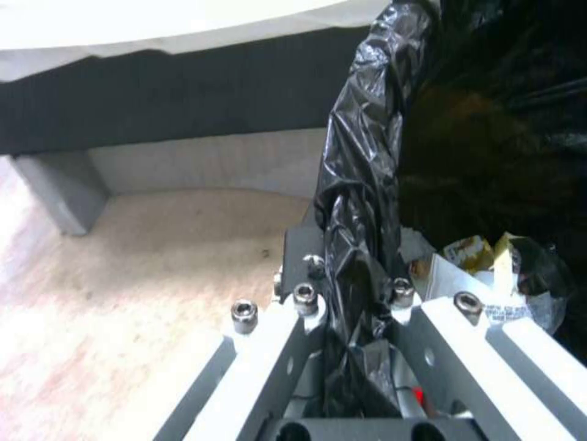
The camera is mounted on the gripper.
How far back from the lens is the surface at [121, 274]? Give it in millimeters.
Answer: 645 mm
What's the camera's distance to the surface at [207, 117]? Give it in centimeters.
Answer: 51 cm
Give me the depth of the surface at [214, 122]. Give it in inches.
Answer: 20 in
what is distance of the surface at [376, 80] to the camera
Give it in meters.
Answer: 0.11 m
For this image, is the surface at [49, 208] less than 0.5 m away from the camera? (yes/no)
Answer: No
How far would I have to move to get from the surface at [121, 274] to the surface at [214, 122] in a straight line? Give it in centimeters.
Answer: 34 cm
